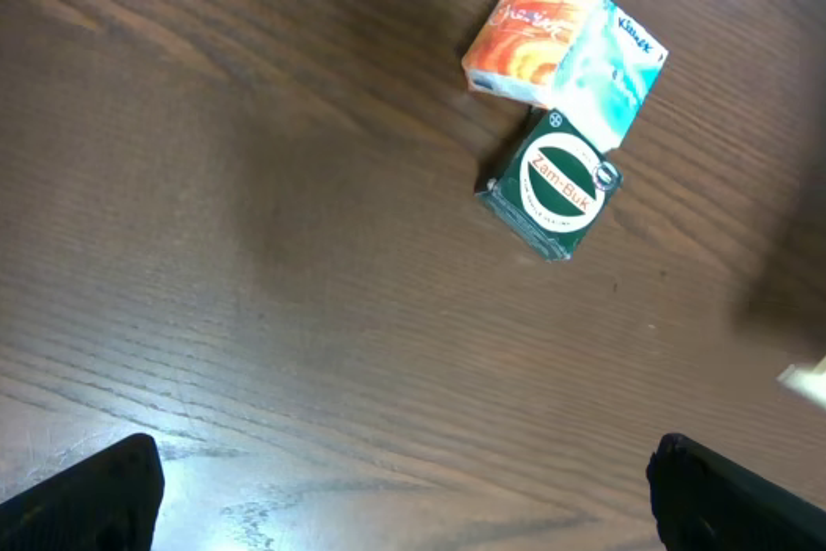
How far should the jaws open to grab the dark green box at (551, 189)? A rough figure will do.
6 centimeters, roughly.
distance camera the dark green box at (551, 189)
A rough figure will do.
I'd estimate 29 centimeters.
